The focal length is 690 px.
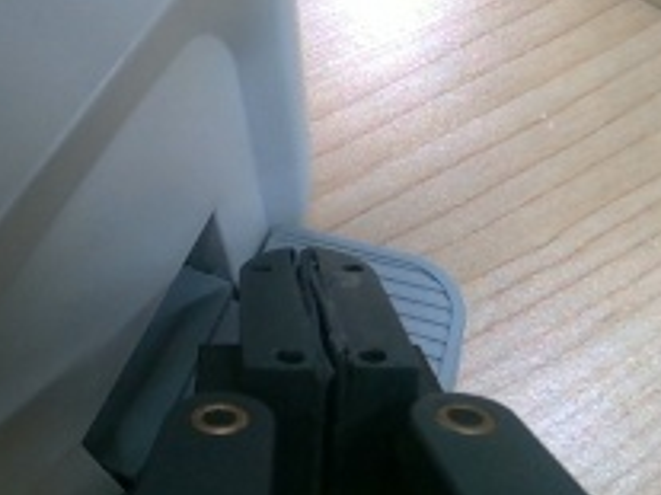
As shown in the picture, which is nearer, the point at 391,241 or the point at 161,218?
the point at 161,218

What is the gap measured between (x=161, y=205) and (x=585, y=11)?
5.27 inches

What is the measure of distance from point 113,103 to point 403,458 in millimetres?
49

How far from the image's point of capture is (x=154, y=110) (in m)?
0.084

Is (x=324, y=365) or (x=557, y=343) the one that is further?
(x=557, y=343)

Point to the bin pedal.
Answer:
(400,308)

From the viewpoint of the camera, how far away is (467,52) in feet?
0.578

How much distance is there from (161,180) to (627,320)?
8.6cm

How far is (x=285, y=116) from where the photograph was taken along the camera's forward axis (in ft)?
0.381

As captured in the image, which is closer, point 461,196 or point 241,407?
point 241,407

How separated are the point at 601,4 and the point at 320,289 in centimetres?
13.0

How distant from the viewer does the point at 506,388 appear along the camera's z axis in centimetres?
12.2

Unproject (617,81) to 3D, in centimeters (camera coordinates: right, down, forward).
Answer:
(6.3, -3.7, 16.6)

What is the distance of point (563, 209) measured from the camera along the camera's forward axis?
5.70 inches

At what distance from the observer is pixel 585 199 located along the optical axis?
146 mm

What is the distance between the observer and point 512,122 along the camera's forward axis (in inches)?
6.31

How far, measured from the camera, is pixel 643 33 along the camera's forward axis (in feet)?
0.574

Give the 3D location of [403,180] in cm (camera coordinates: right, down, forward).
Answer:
(1.5, -1.4, 15.2)
